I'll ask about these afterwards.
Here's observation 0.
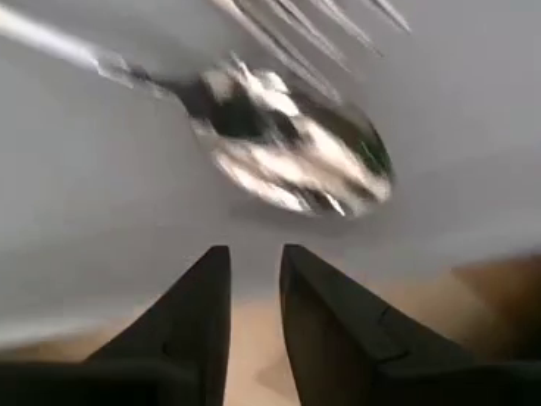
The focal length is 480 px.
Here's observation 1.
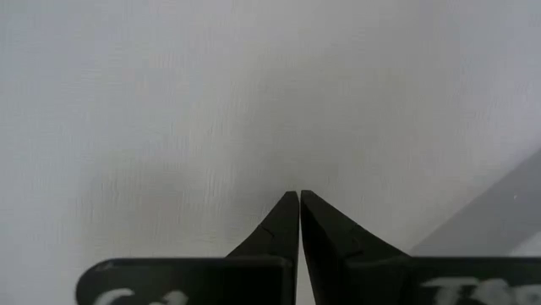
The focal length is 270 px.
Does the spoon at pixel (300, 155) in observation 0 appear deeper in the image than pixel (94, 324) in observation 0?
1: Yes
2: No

2

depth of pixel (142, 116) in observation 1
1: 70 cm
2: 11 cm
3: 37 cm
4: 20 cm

2

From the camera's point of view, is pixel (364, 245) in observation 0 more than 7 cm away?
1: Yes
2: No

1

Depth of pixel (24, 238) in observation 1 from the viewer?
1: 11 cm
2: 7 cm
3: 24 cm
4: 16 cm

1

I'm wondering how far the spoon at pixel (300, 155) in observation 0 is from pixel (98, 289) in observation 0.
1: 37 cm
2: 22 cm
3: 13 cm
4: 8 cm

4

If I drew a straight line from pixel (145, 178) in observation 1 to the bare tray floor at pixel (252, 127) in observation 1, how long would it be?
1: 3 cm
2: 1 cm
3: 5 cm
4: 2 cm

3

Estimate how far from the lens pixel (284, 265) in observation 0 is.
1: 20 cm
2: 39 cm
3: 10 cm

3

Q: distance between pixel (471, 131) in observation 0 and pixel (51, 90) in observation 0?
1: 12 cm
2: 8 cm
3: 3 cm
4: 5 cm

1

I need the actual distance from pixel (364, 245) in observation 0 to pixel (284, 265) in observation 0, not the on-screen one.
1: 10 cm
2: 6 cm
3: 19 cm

2

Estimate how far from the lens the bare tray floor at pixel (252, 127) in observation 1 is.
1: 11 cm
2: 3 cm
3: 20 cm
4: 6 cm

1

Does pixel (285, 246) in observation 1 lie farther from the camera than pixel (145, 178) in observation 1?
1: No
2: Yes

1

